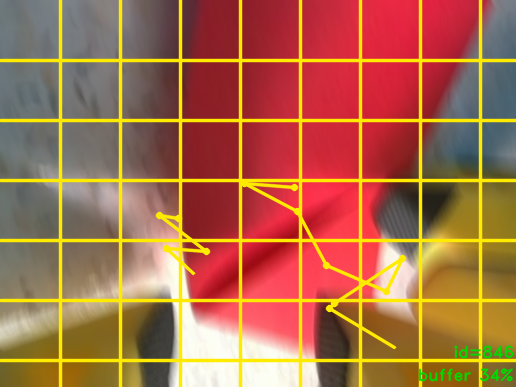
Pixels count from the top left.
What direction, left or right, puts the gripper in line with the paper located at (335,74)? right
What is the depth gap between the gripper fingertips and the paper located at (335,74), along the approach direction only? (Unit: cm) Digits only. 2.9
